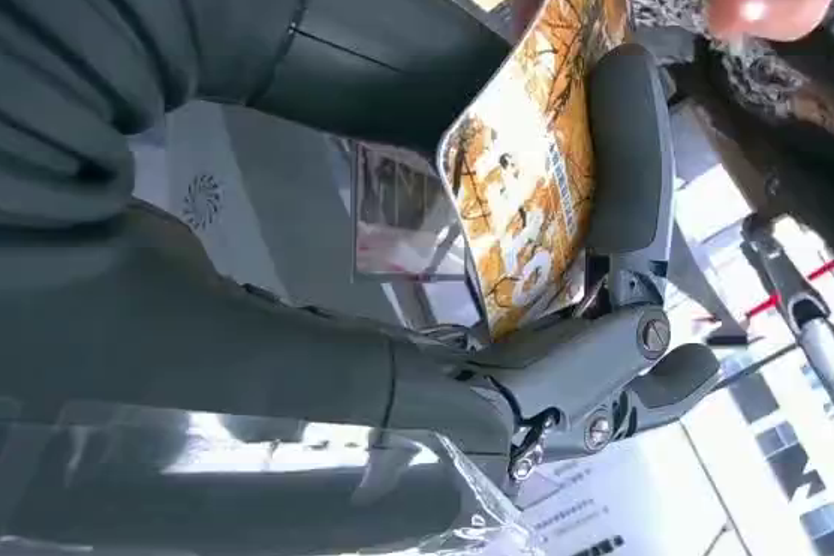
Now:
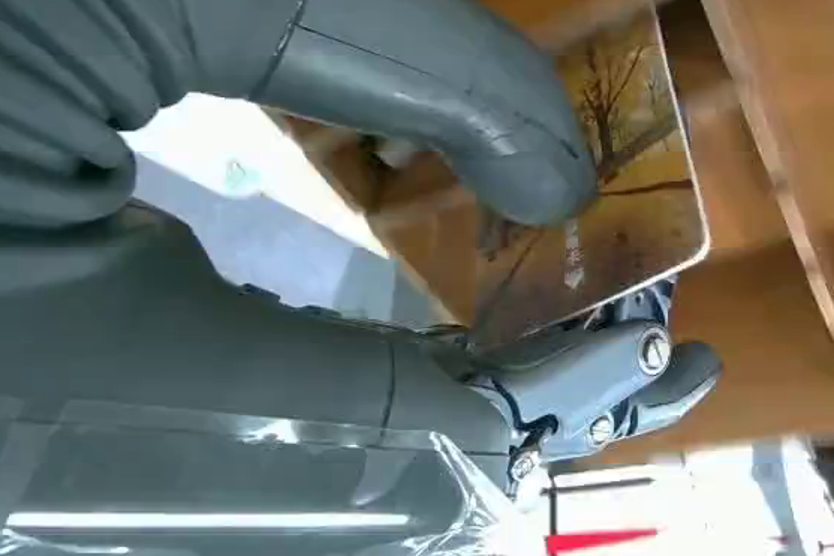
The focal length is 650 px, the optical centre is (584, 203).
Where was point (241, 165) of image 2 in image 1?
out of view
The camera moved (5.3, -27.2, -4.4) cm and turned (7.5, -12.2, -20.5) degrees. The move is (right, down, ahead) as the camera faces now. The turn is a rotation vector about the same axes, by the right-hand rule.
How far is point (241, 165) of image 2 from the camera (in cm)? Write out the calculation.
Same point in image 1: out of view, so can't triangulate
Depth ≈ 24.6 cm
